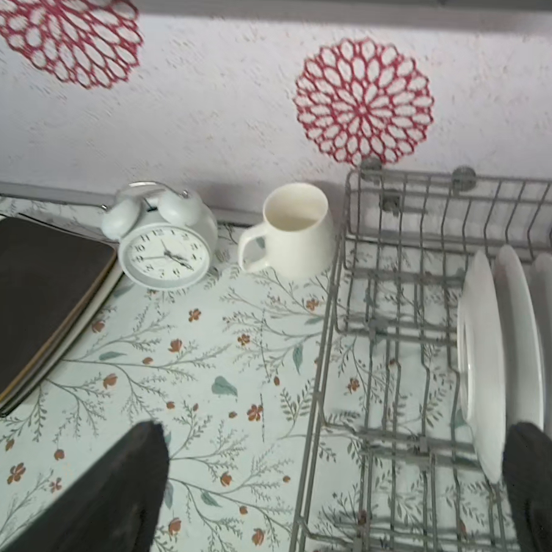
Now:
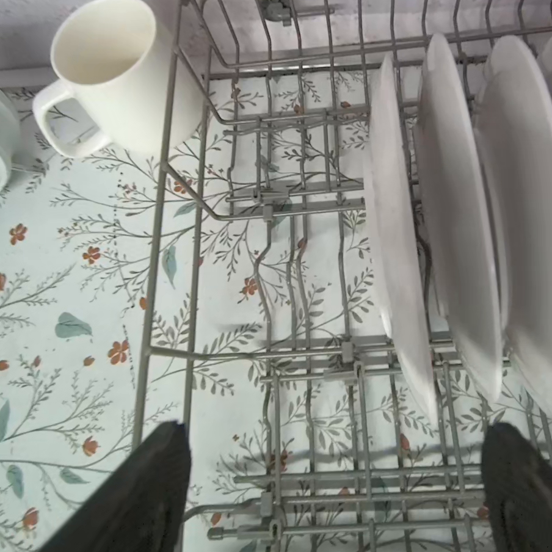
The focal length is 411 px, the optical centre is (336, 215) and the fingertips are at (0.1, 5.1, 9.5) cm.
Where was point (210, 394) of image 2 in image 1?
[319, 457]
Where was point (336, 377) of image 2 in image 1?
[415, 461]
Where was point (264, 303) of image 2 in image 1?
[363, 399]
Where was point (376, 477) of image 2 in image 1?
[440, 548]
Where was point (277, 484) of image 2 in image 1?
[365, 538]
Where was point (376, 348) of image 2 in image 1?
[443, 448]
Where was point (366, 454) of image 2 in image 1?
[433, 529]
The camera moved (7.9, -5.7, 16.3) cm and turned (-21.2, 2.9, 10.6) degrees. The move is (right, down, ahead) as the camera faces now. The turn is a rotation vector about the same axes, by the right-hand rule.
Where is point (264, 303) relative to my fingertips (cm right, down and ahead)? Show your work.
Match in image 1: (363, 399)
Lens distortion: small
Without the rotation = (363, 399) rotated by (21.2, -2.9, -10.6) degrees = (358, 231)
Disparity in x = 358 - 264 = 94 px
Pixels from centre = 358 - 336 = 22 px
Depth = (focal length * move right - pixels from centre * move ahead) / disparity = (411 * 7.9 - 22 * 16.3) / 94 = (3246.9 - 358.6) / 94 = 2888.3 / 94 = 30.7 cm
Right of the camera ~ -5.3 cm
Down from the camera ~ 6.1 cm
Offset = (right, down, depth) - fingertips = (-5.3, 6.1, 30.7) - (0.1, 5.1, 9.5) = (-5.4, 1.0, 21.2) cm
Between the fingers? no
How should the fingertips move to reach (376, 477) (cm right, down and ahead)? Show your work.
Match in image 1: (440, 548)
Lens distortion: small
Without the rotation = (440, 548) rotated by (21.2, -2.9, -10.6) degrees = (437, 328)
Disparity in y = 328 - 477 = -149 px
Pixels from centre = 328 - 215 = 113 px
Depth = (focal length * move down - pixels from centre * move ahead) / disparity = (411 * (-5.7) - 113 * 16.3) / (-149) = (-2342.7 - 1841.9) / (-149) = -4184.6 / (-149) = 28.1 cm
Right of the camera ~ 2.8 cm
Down from the camera ~ 16.7 cm
Offset = (right, down, depth) - fingertips = (2.8, 16.7, 28.1) - (0.1, 5.1, 9.5) = (2.7, 11.6, 18.6) cm
Between the fingers? no
